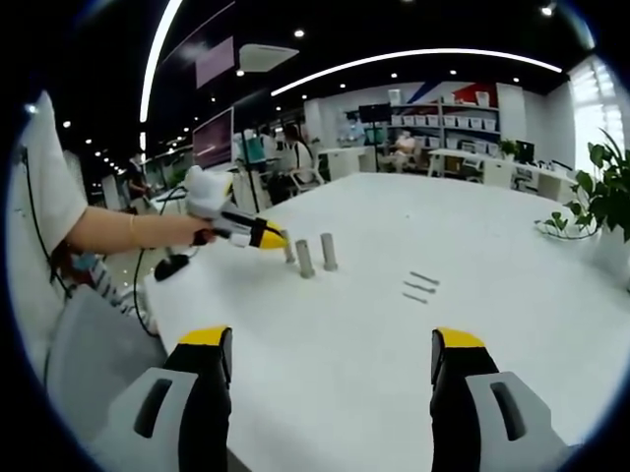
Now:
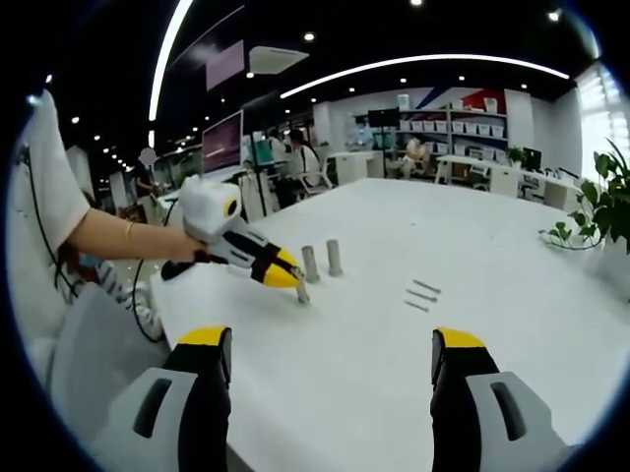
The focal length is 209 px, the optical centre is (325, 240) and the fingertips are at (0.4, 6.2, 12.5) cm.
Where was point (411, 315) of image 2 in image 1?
[408, 308]
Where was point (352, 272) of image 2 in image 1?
[347, 266]
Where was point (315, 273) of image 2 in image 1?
[310, 268]
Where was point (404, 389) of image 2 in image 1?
[402, 385]
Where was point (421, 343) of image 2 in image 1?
[420, 336]
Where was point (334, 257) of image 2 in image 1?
[328, 251]
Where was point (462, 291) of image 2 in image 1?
[457, 283]
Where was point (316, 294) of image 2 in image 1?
[311, 287]
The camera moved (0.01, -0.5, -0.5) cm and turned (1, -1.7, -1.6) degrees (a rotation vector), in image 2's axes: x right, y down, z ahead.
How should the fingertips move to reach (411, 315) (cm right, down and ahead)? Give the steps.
In image 1: (408, 308)
Lens distortion: too large to triangulate
Depth by eye ≈ 25.9 cm
Right of the camera ≈ 11.9 cm
Down from the camera ≈ 10.5 cm
From the fingertips = (right, down, depth) − fingertips = (11.9, 10.5, 25.9) − (0.4, 6.2, 12.5) = (11.5, 4.3, 13.4) cm
Is that point where the fingertips would close? no
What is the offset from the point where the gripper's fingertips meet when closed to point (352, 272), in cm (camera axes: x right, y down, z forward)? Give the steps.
In image 1: (347, 266)
Lens distortion: small
Corrected for the turn = (347, 266) rotated by (-1, 1.7, 1.6) degrees = (353, 271)
Parallax in x = 353 − 352 = 1 px, too small to triangulate
Depth by eye ≈ 37.1 cm
Right of the camera ≈ 4.9 cm
Down from the camera ≈ 5.9 cm
From the fingertips = (right, down, depth) − fingertips = (4.9, 5.9, 37.1) − (0.4, 6.2, 12.5) = (4.5, -0.3, 24.6) cm
Is that point where the fingertips would close? no
